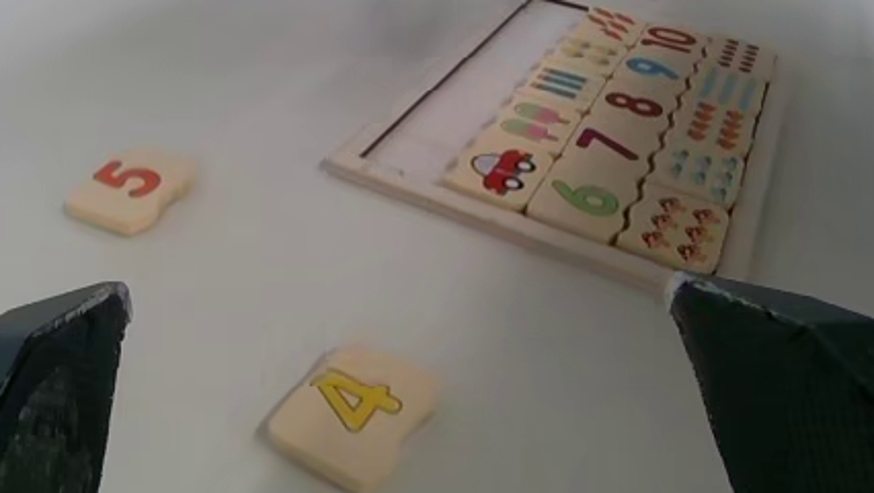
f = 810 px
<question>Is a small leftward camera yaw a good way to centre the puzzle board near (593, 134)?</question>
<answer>no</answer>
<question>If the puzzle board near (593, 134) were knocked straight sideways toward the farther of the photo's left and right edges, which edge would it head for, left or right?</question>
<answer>left</answer>
